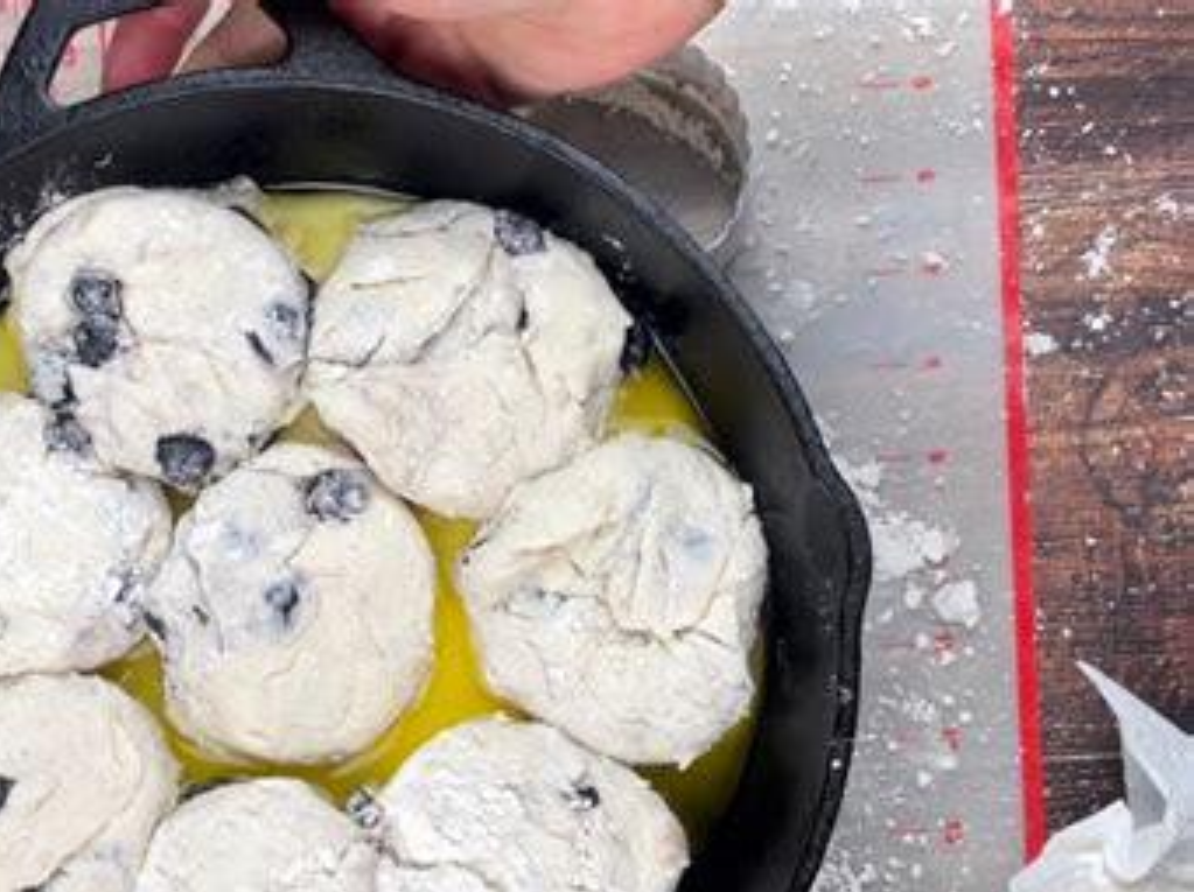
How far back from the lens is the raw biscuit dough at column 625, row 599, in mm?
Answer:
826 millimeters
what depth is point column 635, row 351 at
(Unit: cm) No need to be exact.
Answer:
86 centimeters
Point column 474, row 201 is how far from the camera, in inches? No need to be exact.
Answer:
34 inches
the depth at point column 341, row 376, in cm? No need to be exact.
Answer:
83 centimeters
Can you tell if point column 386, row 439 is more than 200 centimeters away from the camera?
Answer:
No
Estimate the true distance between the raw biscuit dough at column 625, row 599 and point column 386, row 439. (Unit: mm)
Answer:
70 millimeters
